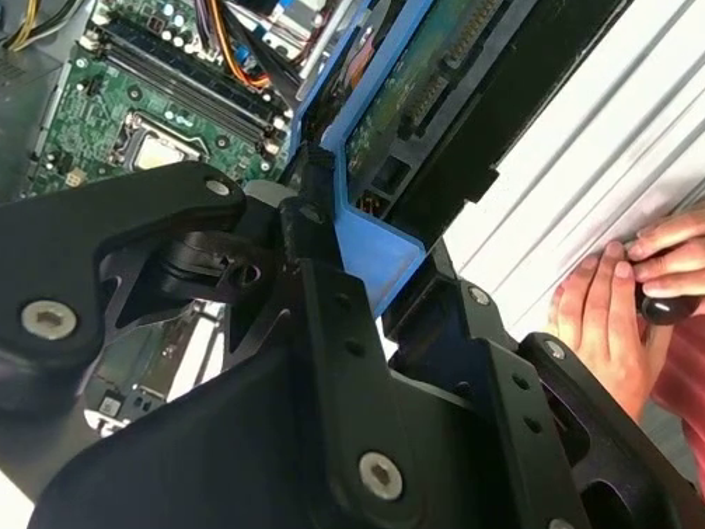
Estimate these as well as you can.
between the point at 295,452 and the point at 576,195 which is further from camera
Use a full sentence.
From the camera's viewpoint, the farther of the point at 295,452 and the point at 576,195 is the point at 576,195.

Which has the lower depth value, the point at 84,69 or the point at 408,494? Use a full sentence.
In the depth comparison of the point at 84,69 and the point at 408,494, the closer one is the point at 408,494.

What's the depth to the point at 212,239? Use a full sentence.
From the lens, the point at 212,239 is about 4.1 in away.

what is distance of the point at 66,451 to the camera
Use a full sentence.
The point at 66,451 is at a depth of 2.7 in.

What is the direct line distance between the point at 576,195 and the point at 408,494? Use a full sentence.
The point at 576,195 and the point at 408,494 sit about 17.9 in from each other.

Report the depth value at the point at 474,493. Use a full sentence.
Seen from the camera, the point at 474,493 lies at a depth of 3.2 in.

